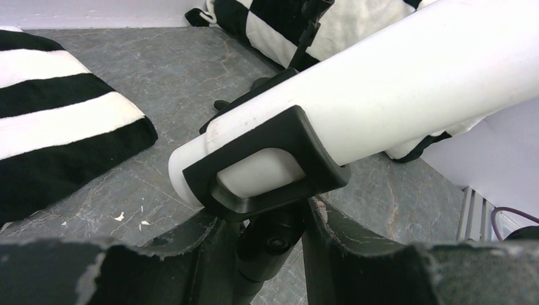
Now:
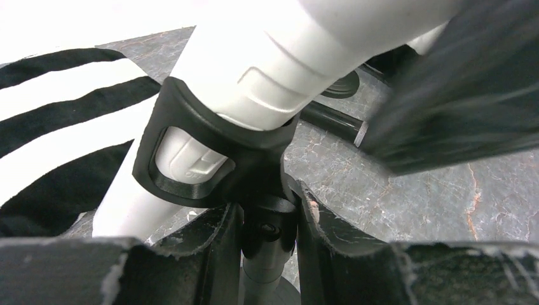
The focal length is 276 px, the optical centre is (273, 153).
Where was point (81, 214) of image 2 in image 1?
[6, 224]
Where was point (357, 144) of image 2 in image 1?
hidden
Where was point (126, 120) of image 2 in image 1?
[70, 119]
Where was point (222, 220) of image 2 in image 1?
on the gripper
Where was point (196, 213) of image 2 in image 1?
[148, 222]
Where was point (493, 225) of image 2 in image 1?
[407, 234]
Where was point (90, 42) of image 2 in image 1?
[11, 23]
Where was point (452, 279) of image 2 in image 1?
on the gripper
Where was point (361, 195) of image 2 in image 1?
hidden
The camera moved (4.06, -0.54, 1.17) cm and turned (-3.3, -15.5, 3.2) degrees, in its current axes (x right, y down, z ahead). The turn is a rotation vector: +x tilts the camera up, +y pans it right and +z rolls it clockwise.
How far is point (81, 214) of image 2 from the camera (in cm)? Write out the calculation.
Match in image 1: (6, 224)
Lens distortion: small
Corrected for the turn = (6, 224) rotated by (3.3, 15.5, -3.2) degrees = (128, 206)
Parallax in x = 128 - 81 = 47 px
Pixels from centre = 128 - 273 = -145 px
Depth = (focal length * move right - pixels from centre * move ahead) / parallax = (276 * 4.06 - (-145) * 1.17) / 47 = (1120.56 - (-169.65)) / 47 = 1290.21 / 47 = 27.5 cm
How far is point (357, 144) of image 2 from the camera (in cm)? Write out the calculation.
Match in image 1: hidden, so can't triangulate
Estimated depth ≈ 40.7 cm
